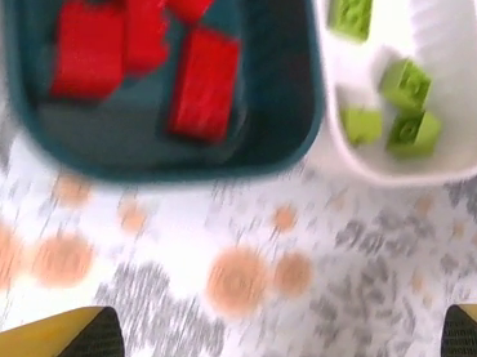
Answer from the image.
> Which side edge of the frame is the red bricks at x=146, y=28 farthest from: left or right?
Right
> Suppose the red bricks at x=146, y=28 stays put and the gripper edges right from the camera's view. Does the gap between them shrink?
No
